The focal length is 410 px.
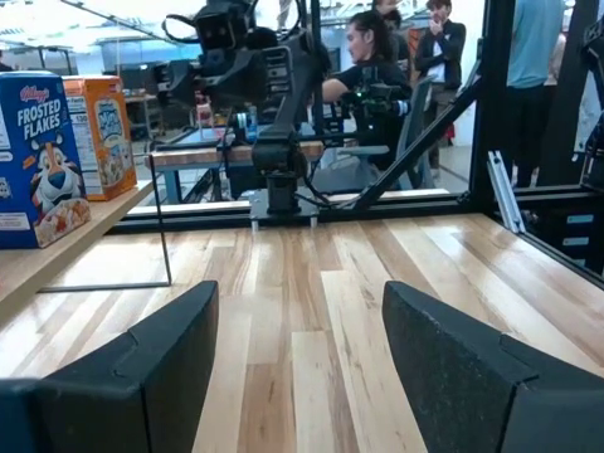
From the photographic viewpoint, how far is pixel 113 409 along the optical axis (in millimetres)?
48

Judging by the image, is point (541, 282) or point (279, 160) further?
point (279, 160)

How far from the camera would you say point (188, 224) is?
2.499 ft

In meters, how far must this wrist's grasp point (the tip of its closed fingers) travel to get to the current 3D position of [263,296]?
0.408

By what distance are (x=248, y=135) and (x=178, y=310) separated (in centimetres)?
183.1

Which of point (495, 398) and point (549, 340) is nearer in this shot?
point (495, 398)

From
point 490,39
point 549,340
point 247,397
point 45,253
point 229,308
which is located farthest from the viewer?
point 490,39

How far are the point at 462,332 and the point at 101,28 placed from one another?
4.483 m

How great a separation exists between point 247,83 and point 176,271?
0.938ft

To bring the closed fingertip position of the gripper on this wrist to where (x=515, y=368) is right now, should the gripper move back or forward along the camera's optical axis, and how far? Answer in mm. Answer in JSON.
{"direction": "back", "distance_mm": 45}

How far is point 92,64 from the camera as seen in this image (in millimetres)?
3777

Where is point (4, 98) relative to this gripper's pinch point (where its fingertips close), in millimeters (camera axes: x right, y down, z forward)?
(-196, -104, 141)

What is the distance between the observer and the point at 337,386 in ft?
1.162

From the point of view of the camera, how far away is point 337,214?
0.766 meters

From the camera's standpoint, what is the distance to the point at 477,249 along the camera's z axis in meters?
0.622

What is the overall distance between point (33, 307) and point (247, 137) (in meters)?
1.428

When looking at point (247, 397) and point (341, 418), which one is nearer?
point (341, 418)

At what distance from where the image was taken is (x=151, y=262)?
2.031 feet

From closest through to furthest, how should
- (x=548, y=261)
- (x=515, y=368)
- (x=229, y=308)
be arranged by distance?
(x=515, y=368)
(x=229, y=308)
(x=548, y=261)

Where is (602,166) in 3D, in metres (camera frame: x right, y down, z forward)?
(0.538, -0.107, 0.773)

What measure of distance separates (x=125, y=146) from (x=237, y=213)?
372 millimetres

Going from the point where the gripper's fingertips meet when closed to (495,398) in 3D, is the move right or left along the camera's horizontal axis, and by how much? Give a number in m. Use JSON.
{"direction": "right", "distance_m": 0.029}

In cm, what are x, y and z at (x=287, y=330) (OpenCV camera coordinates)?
(-1.6, 11.2, 43.8)

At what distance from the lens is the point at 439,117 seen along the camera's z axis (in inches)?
28.47

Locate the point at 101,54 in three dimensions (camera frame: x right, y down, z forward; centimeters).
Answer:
(-192.2, -164.7, 375.0)

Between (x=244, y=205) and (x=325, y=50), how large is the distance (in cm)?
34.8

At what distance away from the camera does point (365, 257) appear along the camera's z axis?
612 millimetres
